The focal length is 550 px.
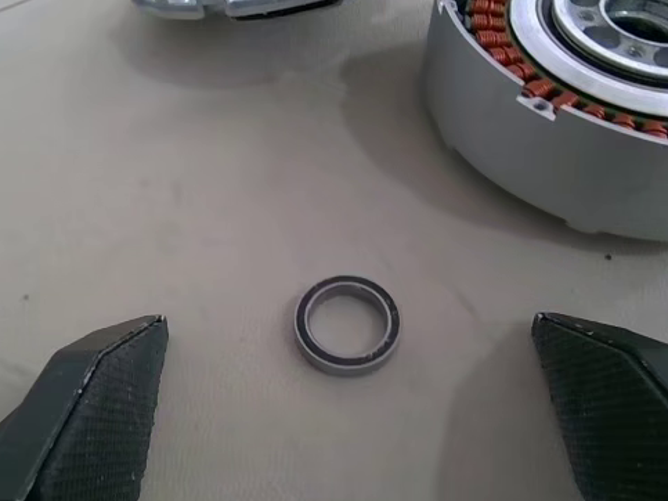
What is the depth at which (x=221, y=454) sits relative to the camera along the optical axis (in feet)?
0.303

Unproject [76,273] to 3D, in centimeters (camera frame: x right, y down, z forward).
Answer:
(-5.5, 0.5, 11.3)

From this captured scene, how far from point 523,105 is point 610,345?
5.4 cm

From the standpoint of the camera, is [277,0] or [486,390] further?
[277,0]

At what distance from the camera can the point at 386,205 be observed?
12.7 cm

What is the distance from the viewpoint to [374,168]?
5.27 inches

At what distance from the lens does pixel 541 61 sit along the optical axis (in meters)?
0.119

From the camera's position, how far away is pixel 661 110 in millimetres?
113

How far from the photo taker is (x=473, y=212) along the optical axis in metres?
0.127

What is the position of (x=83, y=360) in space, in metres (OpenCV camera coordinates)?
(-0.034, 0.015, 0.071)

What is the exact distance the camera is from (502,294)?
11.4cm

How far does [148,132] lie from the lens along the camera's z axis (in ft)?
0.455

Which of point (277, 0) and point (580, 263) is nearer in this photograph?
point (580, 263)

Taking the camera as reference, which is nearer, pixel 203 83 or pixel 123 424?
pixel 123 424

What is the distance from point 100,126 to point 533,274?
111 mm

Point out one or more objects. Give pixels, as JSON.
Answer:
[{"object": "small ring", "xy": [346, 325]}]

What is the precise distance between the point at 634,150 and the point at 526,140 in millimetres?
20

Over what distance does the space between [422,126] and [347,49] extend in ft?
0.117
